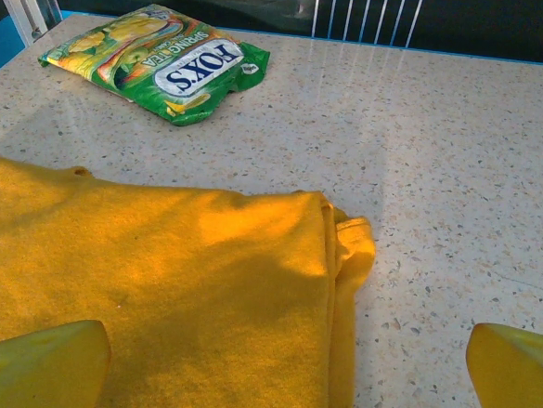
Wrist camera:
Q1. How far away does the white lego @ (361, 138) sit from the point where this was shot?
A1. This image doesn't seem to have a white lego in it.

Q2. Where in the image can you see the yellow tee?
A2. (161, 276)

